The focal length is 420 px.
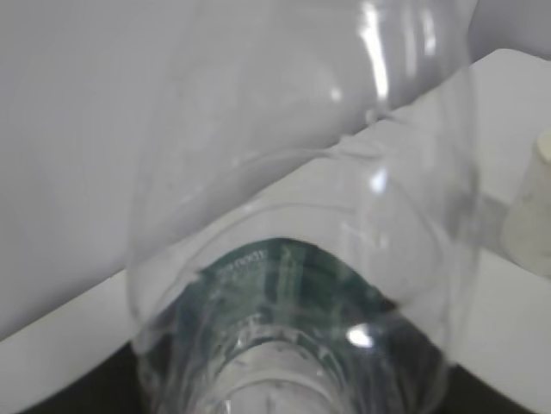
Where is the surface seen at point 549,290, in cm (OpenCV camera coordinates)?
(19.8, 7.0, 30.8)

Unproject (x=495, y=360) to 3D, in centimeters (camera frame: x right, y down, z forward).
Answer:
(13.4, 10.2, 26.0)

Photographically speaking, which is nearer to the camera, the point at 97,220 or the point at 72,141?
the point at 72,141

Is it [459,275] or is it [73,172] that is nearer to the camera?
[73,172]

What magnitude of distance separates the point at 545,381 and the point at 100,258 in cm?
28.9

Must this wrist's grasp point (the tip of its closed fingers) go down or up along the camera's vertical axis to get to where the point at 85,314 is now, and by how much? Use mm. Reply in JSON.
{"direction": "down", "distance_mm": 44}

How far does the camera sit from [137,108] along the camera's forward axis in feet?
0.83

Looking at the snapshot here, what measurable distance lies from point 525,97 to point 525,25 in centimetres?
18.1

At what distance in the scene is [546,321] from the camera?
287mm

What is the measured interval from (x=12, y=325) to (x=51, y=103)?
5.58 inches

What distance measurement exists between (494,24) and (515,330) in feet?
1.99

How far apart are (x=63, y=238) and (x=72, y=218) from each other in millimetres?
14

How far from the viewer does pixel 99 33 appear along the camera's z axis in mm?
214

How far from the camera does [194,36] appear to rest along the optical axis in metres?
0.27

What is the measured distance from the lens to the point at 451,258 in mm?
338

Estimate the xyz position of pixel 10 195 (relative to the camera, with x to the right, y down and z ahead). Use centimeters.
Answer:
(-13.6, 0.1, 21.9)

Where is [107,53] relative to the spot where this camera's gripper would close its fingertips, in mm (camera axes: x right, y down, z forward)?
(-90, -104, 101)

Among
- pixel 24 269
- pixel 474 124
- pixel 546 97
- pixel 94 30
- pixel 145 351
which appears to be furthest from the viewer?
pixel 546 97

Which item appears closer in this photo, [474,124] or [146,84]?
[146,84]

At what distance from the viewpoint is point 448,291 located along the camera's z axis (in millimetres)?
305

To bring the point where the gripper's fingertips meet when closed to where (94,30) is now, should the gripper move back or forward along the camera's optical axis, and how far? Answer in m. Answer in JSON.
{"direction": "forward", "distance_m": 0.091}

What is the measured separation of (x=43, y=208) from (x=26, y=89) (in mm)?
69

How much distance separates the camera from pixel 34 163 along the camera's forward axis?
0.22 m

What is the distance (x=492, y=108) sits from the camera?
547 millimetres

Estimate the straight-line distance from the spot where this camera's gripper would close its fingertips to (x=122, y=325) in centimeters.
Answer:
17.7

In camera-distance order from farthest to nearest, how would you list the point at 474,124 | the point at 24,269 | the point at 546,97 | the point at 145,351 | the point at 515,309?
the point at 546,97 → the point at 474,124 → the point at 515,309 → the point at 24,269 → the point at 145,351

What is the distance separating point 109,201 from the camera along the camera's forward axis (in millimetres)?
272
